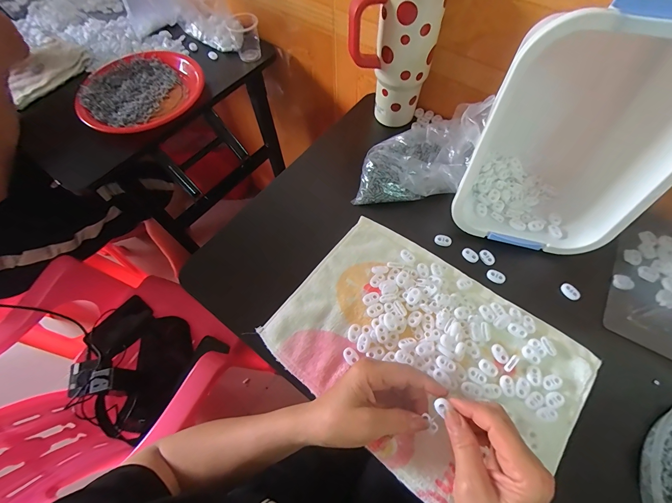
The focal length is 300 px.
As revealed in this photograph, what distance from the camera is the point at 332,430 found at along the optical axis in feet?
0.891

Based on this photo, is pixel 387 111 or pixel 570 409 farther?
pixel 387 111

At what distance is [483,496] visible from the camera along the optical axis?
22.6cm

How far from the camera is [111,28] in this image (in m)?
0.703

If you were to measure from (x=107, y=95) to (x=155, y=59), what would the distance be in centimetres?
12.9

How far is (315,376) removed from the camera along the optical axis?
13.75 inches

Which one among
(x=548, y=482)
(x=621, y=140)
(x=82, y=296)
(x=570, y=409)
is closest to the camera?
(x=548, y=482)

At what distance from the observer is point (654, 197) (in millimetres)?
321

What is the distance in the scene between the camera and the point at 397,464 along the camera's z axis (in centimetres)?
31.0

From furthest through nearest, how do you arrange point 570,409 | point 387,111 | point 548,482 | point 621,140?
1. point 387,111
2. point 621,140
3. point 570,409
4. point 548,482

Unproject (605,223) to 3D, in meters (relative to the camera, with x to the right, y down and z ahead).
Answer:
(0.330, -0.035, 0.369)

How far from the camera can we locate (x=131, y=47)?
0.683 metres

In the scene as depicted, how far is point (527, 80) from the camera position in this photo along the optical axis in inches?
16.09

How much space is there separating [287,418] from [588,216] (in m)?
0.449

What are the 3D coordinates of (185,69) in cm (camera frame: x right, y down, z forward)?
(-30.8, -37.3, 61.5)

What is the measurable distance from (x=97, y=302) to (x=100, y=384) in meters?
0.251

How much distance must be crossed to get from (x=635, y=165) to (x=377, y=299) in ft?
1.096

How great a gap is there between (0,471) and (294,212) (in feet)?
2.338

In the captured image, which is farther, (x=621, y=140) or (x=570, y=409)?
(x=621, y=140)

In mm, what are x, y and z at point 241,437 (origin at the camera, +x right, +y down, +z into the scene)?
(-101, 198, 320)

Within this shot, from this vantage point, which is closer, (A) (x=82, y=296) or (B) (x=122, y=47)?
(B) (x=122, y=47)

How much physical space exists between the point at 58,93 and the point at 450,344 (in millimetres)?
947

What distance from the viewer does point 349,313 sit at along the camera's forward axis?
1.249 ft
